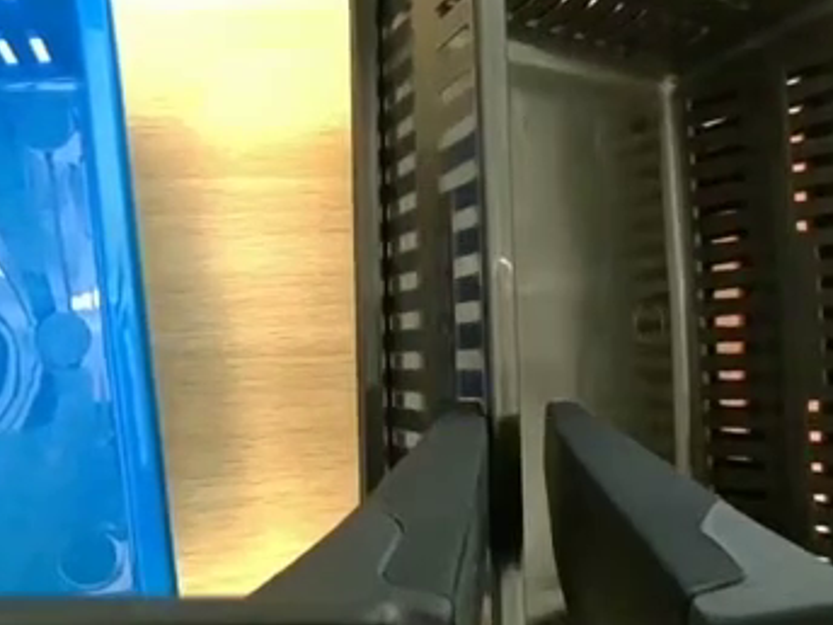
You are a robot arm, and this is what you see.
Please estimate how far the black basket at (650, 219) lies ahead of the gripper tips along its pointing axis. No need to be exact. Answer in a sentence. For the fingertips to be even with the black basket at (650, 219), the arm must advance 11 centimeters.
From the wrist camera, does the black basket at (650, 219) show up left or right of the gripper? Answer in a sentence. Aligning the TCP with the black basket at (650, 219) requires a shift to the right.
